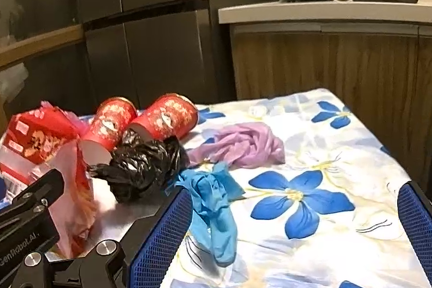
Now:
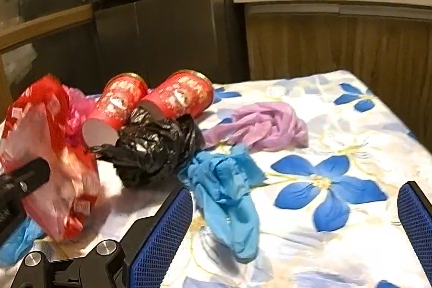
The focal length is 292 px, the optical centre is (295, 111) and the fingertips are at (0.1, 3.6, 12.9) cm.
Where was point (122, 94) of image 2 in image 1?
[113, 117]
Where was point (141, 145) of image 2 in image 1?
[132, 164]
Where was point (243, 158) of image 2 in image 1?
[223, 175]
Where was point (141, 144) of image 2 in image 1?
[131, 163]
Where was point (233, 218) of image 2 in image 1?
[213, 227]
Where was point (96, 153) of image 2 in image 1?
[92, 172]
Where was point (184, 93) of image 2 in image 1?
[170, 116]
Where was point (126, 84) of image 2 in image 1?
[117, 108]
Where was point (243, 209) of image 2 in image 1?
[223, 220]
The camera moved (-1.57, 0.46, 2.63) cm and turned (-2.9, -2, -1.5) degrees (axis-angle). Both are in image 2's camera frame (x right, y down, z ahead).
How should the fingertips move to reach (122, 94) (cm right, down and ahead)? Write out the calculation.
Same point in image 1: (113, 117)
Lens distortion: too large to triangulate
Depth ≈ 28.7 cm
Right of the camera ≈ -19.5 cm
Down from the camera ≈ -2.0 cm
From the fingertips = (right, down, depth) − fingertips = (-19.5, -2.0, 28.7) − (0.1, 3.6, 12.9) = (-19.6, -5.6, 15.8) cm
Between the fingers? no
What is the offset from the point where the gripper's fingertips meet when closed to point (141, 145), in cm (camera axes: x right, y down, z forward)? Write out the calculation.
Same point in image 1: (132, 164)
Lens distortion: too large to triangulate
Depth ≈ 19.9 cm
Right of the camera ≈ -11.7 cm
Down from the camera ≈ 2.6 cm
From the fingertips = (right, down, depth) − fingertips = (-11.7, 2.6, 19.9) − (0.1, 3.6, 12.9) = (-11.8, -1.0, 7.0) cm
Between the fingers? no
